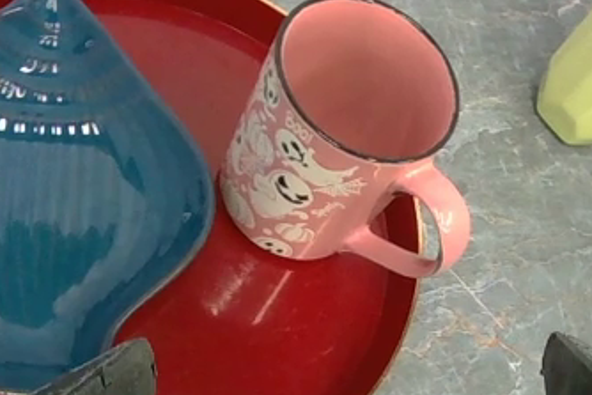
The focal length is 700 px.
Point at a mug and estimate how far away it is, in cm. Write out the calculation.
Pixel: (351, 110)
Opposite edges: (337, 253), (375, 0)
Apparent size = sqrt((375 - 337)^2 + (253 - 0)^2) = 256 px
Real size: about 12.8 cm
Distance from the camera = focal length * real size / apparent size = 700 * 12.8 / 256 = 35.0 cm
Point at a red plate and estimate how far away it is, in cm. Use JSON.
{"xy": [272, 346], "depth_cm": 36.2}
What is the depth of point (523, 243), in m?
0.46
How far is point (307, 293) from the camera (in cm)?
38.1
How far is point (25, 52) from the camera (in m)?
0.34
